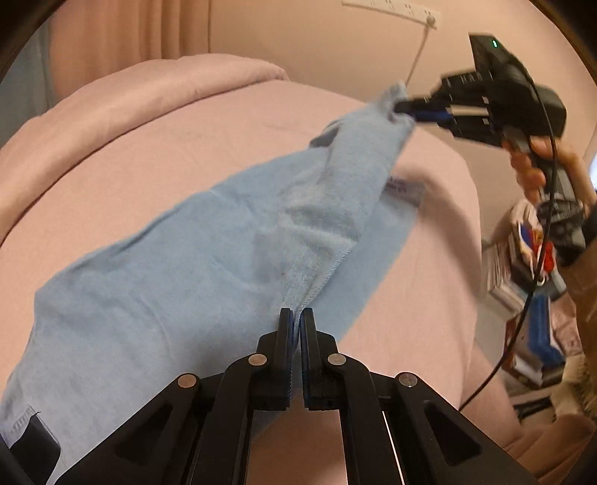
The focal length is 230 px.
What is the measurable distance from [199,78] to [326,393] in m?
0.586

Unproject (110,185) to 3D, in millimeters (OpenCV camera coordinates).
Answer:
(-258, -94, 229)

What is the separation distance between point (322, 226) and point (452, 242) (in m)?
0.189

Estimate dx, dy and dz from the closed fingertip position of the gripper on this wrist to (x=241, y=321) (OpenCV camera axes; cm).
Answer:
(-3.6, 0.9, 1.2)

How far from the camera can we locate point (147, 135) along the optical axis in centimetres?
30.6

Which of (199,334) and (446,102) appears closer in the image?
(199,334)

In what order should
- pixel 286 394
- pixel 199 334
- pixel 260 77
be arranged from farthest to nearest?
pixel 260 77 > pixel 199 334 > pixel 286 394

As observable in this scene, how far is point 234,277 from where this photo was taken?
0.531 feet

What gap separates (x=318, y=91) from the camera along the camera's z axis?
1.708 ft

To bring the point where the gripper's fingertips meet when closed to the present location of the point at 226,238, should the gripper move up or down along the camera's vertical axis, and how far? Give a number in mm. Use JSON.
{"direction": "up", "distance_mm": 48}

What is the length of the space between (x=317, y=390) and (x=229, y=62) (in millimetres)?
680

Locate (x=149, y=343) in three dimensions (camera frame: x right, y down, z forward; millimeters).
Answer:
(-102, 61, 126)

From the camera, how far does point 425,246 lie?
0.746 feet

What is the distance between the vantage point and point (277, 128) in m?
0.330

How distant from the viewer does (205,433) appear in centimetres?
4.3

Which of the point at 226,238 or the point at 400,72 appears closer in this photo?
the point at 226,238

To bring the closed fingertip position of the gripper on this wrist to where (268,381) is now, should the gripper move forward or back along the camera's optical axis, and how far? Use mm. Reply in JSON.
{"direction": "back", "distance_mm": 60}

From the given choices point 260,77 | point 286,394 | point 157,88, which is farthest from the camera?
point 260,77

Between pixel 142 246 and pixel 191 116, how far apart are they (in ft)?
1.079

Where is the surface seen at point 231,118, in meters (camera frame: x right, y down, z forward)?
(-0.117, -0.242, 0.348)

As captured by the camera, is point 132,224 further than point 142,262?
Yes

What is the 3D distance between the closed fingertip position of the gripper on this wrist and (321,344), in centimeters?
3.9

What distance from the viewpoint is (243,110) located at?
0.370 meters

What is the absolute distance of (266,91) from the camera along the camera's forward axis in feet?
1.492

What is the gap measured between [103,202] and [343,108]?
50.5cm

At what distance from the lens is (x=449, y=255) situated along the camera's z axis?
0.227m

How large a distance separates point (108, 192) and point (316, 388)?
1.069ft
